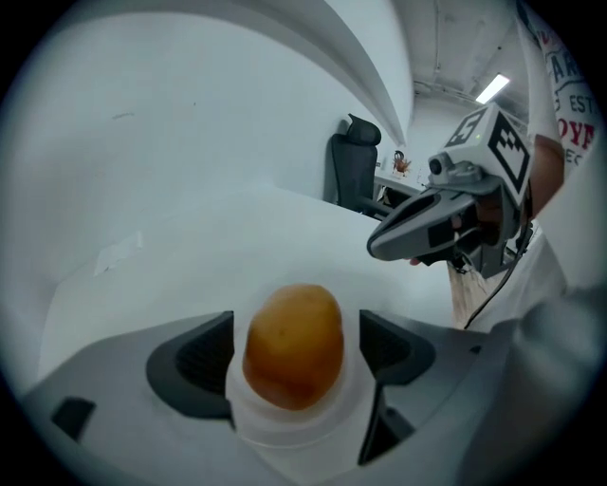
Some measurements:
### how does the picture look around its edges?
it's a round fisheye view with dark corners and some blur near the edges.

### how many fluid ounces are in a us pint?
16 fluid ounces

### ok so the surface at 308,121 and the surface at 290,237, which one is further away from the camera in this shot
the surface at 308,121

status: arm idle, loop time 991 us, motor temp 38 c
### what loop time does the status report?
991 us

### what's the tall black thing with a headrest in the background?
an office chair

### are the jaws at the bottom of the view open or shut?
they're open, with a gap between the two dark pads.

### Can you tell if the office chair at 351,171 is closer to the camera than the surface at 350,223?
no

